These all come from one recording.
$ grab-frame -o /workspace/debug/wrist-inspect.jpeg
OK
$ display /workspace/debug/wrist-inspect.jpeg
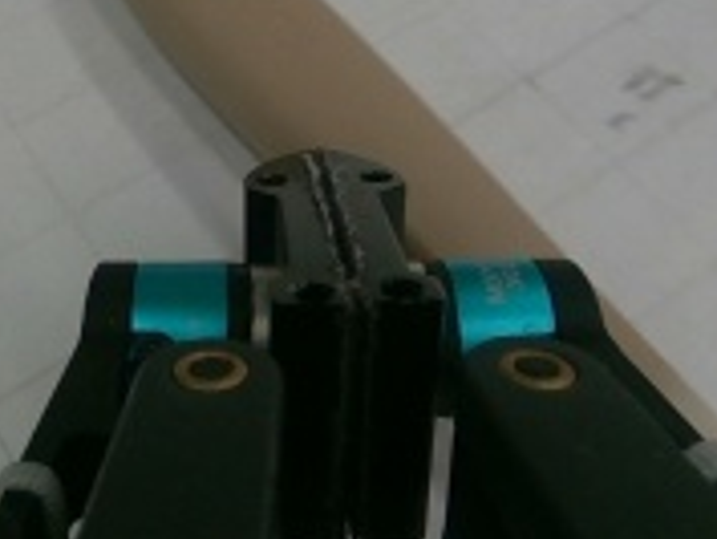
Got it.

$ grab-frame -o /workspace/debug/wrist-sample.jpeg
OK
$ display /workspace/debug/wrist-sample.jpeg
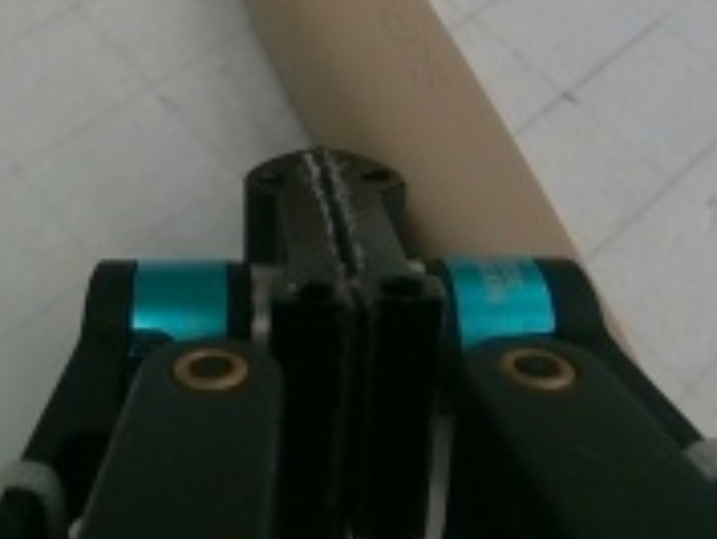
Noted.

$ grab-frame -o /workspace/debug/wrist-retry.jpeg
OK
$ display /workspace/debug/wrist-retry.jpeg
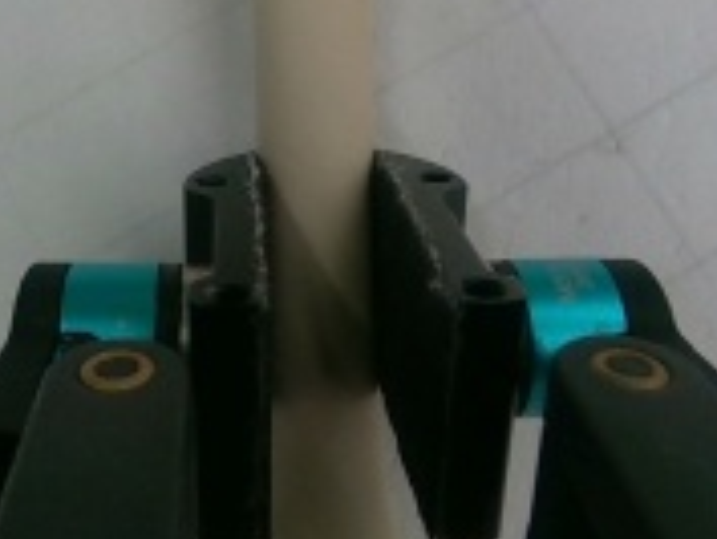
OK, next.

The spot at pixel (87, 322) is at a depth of 7 cm.
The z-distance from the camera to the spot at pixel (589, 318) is 8 cm.
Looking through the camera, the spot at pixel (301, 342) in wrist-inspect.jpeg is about 7 cm away.
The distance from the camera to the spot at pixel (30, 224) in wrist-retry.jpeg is 11 cm.
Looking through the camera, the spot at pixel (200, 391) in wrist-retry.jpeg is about 7 cm away.
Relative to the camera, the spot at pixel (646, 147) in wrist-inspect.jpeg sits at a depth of 14 cm.
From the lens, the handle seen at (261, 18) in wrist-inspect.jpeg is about 13 cm away.
